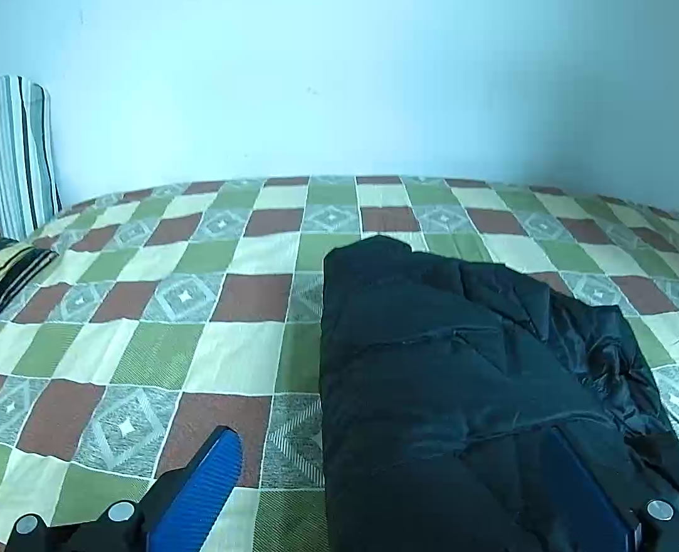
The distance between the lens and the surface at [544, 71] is 71 centimetres.
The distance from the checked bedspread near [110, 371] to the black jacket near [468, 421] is 38 centimetres.
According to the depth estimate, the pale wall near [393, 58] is 73 centimetres from the camera.
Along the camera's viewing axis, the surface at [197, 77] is 75 centimetres out.
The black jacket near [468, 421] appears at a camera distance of 23 centimetres.
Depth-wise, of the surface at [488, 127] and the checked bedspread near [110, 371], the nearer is the checked bedspread near [110, 371].
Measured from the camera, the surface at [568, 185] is 85 centimetres away.
